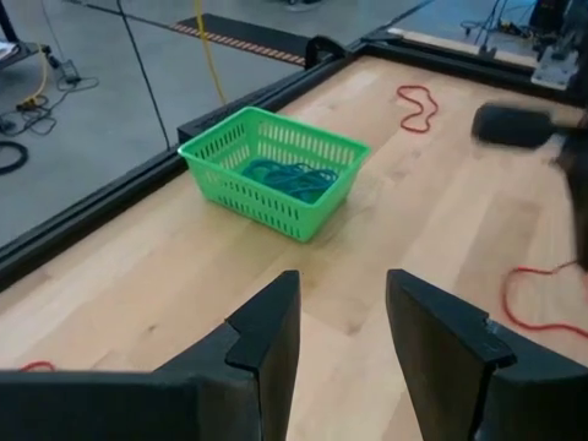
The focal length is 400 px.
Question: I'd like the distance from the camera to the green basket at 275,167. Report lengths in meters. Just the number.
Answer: 0.435

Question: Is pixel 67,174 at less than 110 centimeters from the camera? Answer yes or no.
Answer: No.

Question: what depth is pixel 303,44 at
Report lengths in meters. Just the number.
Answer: 3.116

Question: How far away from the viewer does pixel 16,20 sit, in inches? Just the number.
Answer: 134.2

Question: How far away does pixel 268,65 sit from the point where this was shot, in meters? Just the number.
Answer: 2.803

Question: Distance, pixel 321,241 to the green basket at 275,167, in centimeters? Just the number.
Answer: 11.4

